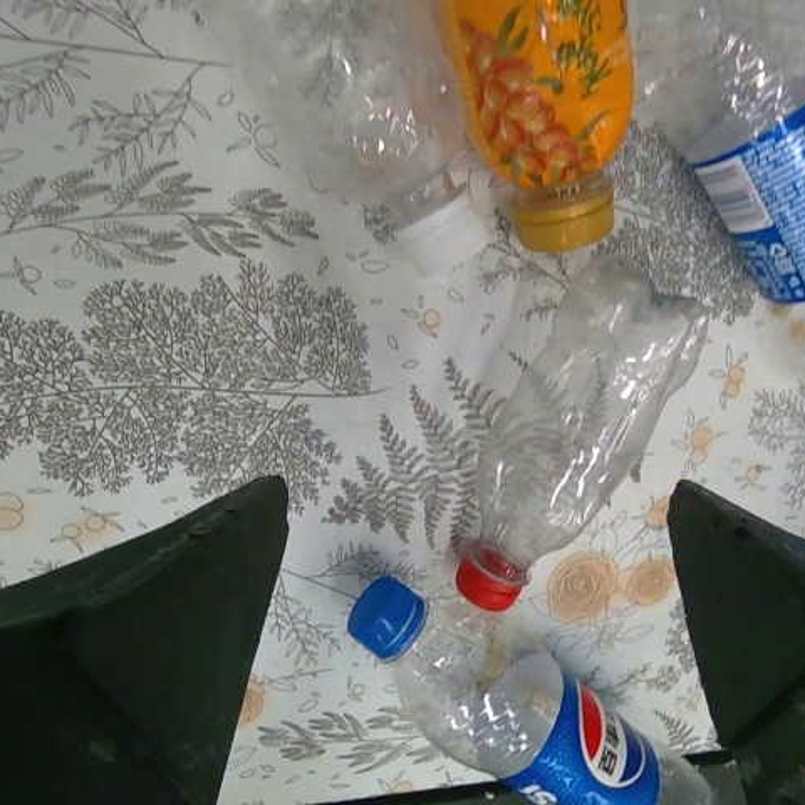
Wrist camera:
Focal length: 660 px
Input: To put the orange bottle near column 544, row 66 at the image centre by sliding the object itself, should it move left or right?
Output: left
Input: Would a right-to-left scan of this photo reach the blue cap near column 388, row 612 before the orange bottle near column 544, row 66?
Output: no
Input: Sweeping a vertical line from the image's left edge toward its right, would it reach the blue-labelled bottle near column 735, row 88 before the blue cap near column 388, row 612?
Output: no
